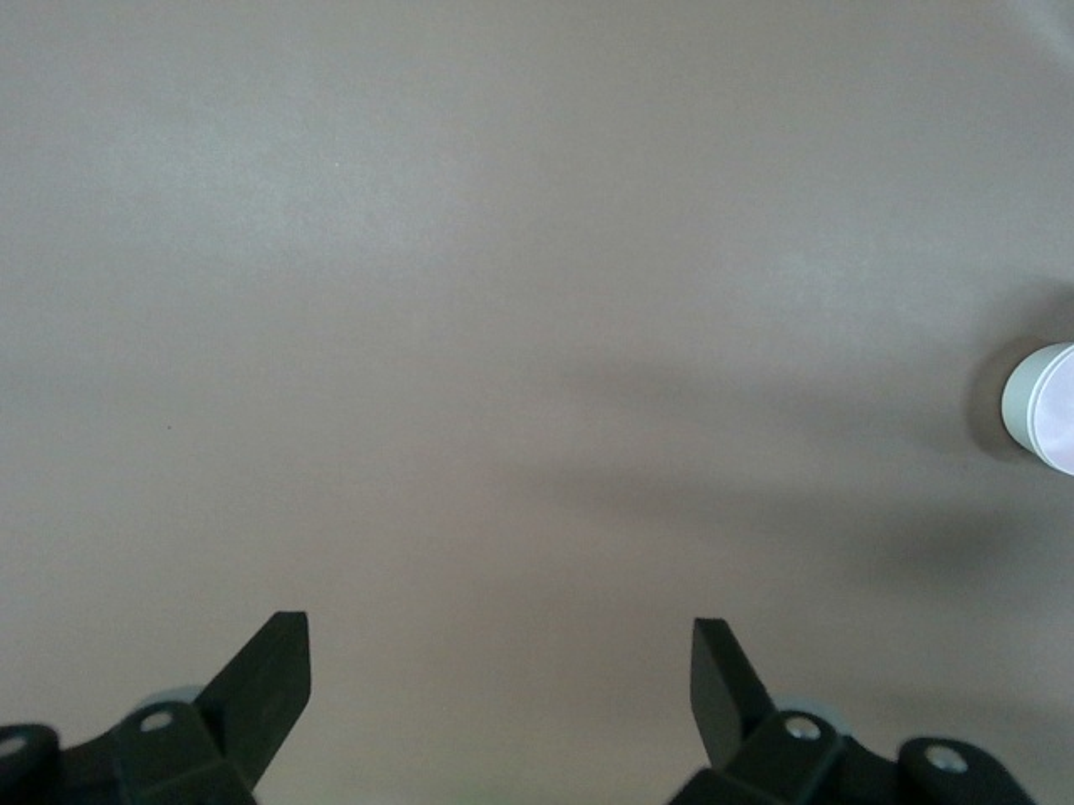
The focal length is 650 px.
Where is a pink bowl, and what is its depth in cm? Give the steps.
Location: (1044, 408)
Edges: (1036, 351), (1036, 457)
Apparent span = 457 - 351 = 106 px
Real span: about 9.2 cm
Distance = focal length * real span / apparent span = 650 * 9.2 / 106 = 56.4 cm
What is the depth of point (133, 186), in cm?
49.7
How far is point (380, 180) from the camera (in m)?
0.509
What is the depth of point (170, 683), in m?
0.571
